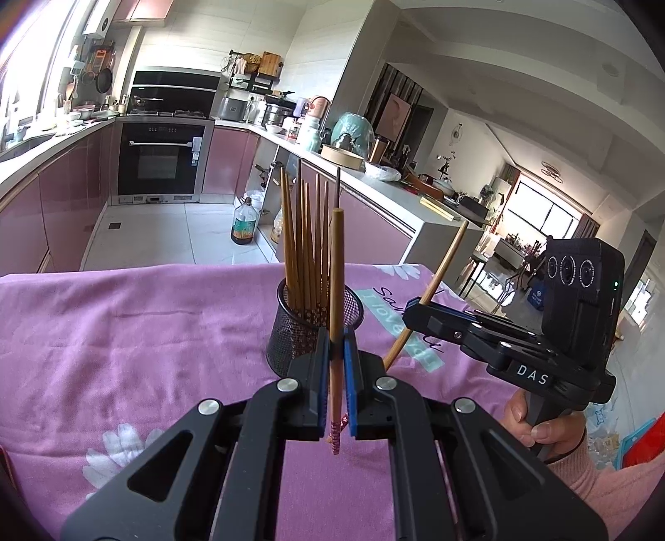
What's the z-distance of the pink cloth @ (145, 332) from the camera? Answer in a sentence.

It's about 0.7 ft away.

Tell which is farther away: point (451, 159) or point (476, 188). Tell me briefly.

Farther: point (476, 188)

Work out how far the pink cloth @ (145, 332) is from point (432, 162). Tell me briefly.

Around 16.4 ft, point to point.

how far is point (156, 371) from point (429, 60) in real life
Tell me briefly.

Roughly 11.5 ft in a straight line.

